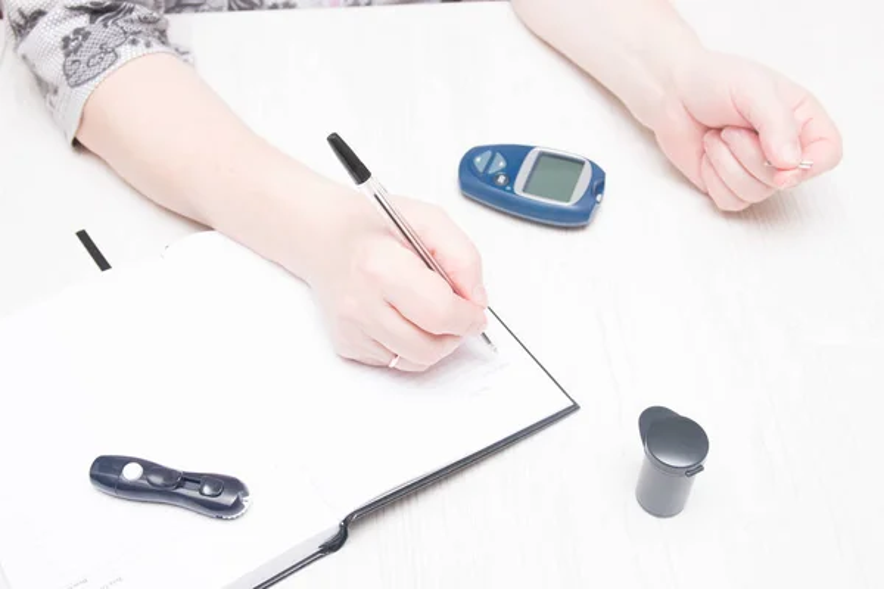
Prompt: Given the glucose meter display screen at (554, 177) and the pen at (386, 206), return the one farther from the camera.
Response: The farther one is the glucose meter display screen.

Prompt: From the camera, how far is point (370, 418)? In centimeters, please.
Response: Looks like 75.1 centimeters.

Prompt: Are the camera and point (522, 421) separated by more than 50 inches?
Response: no

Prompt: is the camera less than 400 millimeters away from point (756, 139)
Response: no

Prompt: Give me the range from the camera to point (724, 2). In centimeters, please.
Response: About 104.8 centimeters.

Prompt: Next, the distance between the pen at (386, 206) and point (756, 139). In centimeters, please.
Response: About 24.5 centimeters.

